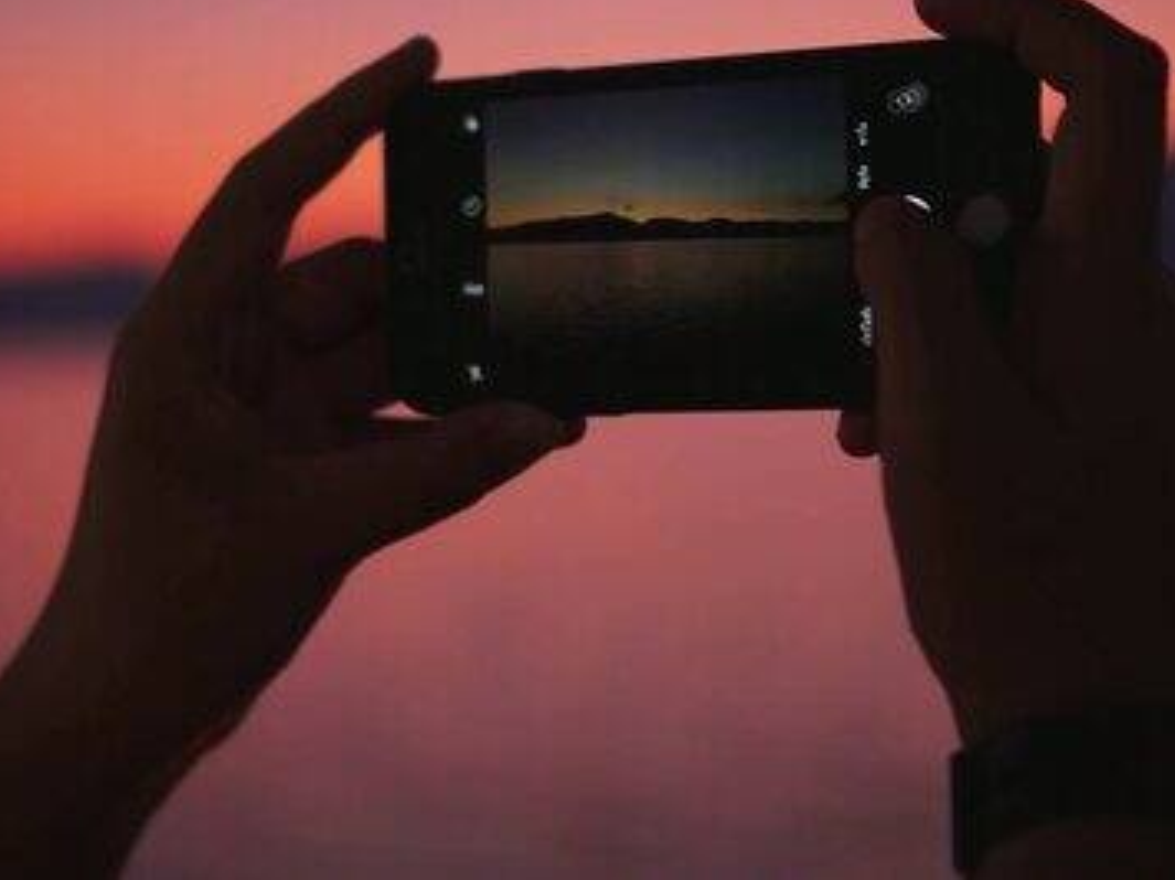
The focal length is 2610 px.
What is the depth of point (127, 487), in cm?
48.4
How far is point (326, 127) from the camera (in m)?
0.50
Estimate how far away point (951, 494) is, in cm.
41.8
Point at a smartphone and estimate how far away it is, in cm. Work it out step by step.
Position in the image: (683, 220)
Edge pixels: (392, 286), (1040, 147)
Span in pixels = √((1040 - 392)² + (286 - 147)²) = 663 px
Actual span ≈ 14.0 cm
Distance = focal length · actual span / span in pixels = 2610 · 14.0 / 663 = 55.1 cm
